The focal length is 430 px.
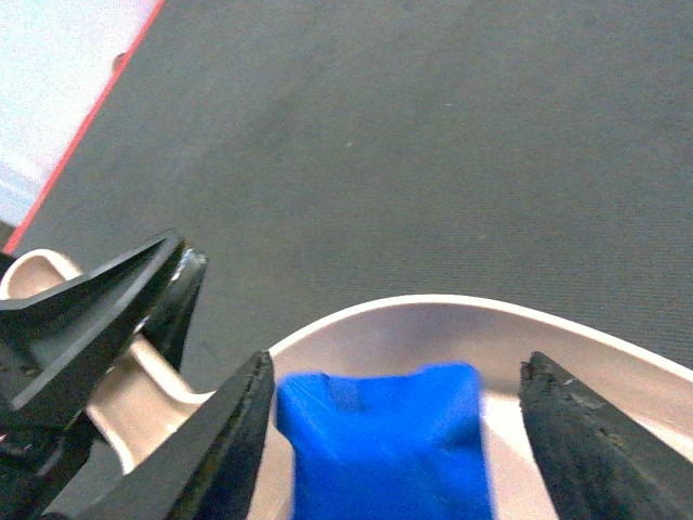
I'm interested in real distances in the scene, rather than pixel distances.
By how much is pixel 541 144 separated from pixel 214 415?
0.34 meters

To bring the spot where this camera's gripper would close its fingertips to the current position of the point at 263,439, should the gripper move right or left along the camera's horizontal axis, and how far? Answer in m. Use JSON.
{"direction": "left", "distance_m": 0.028}

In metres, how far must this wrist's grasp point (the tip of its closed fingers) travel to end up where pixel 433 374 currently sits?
0.01

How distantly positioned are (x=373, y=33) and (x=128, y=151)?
0.46 metres

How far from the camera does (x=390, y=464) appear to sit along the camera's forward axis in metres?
0.09

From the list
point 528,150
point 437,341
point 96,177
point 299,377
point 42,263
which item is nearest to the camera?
point 299,377

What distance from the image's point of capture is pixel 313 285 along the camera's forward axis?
1.253ft

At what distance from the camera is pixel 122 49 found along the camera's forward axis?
0.94 meters

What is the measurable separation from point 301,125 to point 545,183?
298 mm

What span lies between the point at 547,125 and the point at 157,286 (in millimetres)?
320

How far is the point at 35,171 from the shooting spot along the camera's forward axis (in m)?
0.75

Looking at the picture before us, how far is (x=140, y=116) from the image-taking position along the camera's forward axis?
30.57 inches

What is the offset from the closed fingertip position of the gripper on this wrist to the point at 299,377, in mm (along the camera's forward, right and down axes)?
(5, -22, 4)

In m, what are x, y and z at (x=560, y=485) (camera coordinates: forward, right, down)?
(0.083, 0.040, 0.042)

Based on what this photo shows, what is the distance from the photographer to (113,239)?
23.98 inches

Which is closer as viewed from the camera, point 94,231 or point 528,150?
point 528,150

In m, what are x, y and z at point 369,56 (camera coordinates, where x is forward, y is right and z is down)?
(0.516, 0.020, -0.256)

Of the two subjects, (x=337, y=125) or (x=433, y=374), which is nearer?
(x=433, y=374)

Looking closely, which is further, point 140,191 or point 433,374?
point 140,191

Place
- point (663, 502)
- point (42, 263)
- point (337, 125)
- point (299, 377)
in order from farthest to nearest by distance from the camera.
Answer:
point (337, 125)
point (42, 263)
point (299, 377)
point (663, 502)

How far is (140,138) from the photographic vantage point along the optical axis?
0.73 meters

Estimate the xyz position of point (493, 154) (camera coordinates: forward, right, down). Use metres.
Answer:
(0.361, 0.117, -0.097)

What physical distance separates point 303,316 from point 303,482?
283mm

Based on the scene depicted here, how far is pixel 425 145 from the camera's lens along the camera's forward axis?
1.320 ft

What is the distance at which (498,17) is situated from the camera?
440 mm

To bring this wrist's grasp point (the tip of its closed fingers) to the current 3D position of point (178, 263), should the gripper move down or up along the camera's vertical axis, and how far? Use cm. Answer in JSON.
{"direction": "up", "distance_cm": 2.6}

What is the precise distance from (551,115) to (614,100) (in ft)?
0.15
